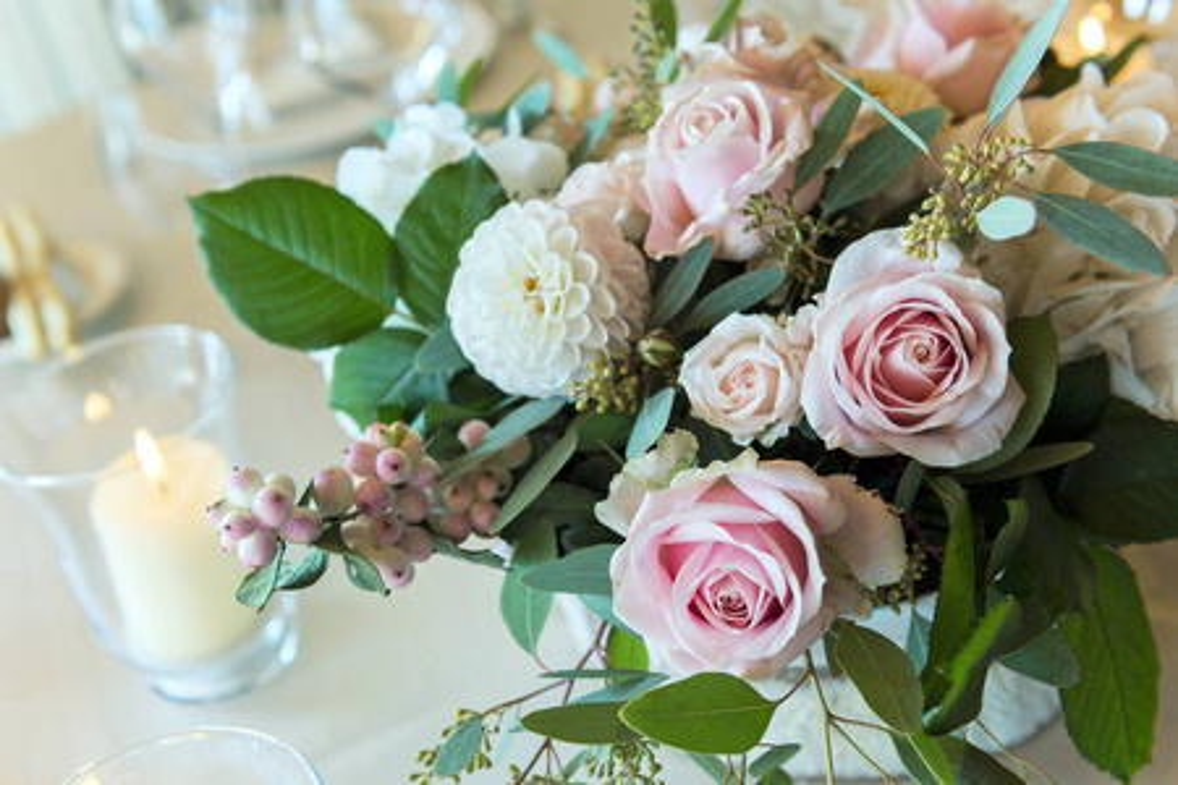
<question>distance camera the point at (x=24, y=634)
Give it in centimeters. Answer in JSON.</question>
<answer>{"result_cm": 72.8}</answer>
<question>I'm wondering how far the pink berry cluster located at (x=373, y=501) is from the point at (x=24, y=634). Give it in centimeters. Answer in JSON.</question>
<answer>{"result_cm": 25.5}</answer>
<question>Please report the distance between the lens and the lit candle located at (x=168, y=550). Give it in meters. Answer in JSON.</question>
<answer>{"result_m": 0.665}</answer>
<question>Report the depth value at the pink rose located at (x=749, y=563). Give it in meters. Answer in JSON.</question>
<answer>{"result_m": 0.496}</answer>
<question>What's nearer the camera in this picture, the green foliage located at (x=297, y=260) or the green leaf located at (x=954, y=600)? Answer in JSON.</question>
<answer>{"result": "green leaf"}</answer>
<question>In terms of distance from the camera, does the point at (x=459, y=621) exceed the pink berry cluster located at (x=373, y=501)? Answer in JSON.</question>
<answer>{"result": true}</answer>
